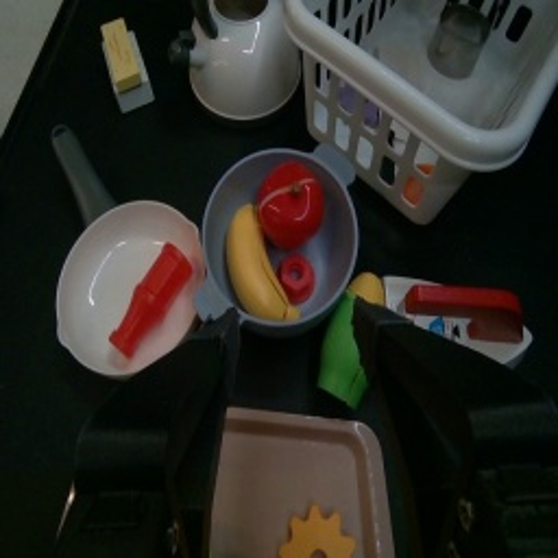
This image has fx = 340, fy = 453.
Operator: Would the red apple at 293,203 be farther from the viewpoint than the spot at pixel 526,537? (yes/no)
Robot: Yes
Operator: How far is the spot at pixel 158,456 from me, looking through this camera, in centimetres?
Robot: 7.0 cm or so.
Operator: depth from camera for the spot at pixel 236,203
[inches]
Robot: About 11.9 in.
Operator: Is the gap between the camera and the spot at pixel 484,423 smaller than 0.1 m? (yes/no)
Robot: Yes
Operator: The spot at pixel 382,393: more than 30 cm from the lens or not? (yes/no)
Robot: No
